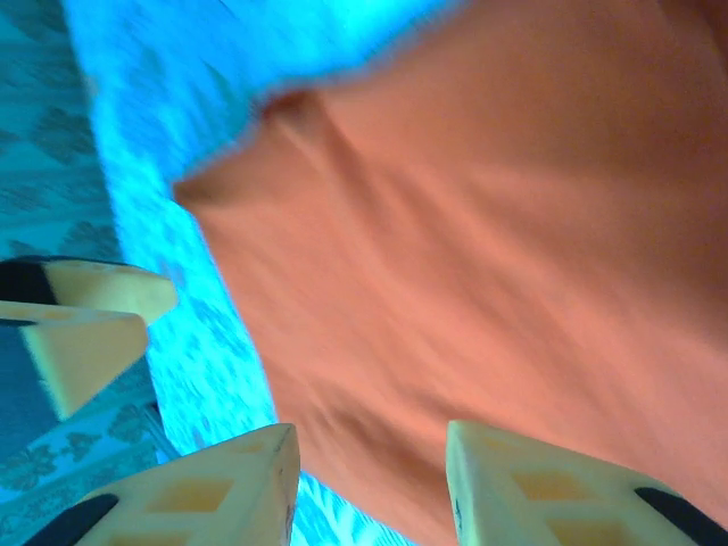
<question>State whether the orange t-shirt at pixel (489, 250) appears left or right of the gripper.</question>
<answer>right</answer>
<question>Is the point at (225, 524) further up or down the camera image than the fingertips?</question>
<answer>down</answer>
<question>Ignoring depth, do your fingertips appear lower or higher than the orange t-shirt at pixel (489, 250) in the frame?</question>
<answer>lower</answer>
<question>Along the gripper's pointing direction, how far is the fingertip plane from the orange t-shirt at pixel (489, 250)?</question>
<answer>2.3 inches</answer>
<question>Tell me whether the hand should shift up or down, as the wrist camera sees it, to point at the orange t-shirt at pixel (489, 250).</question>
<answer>up</answer>
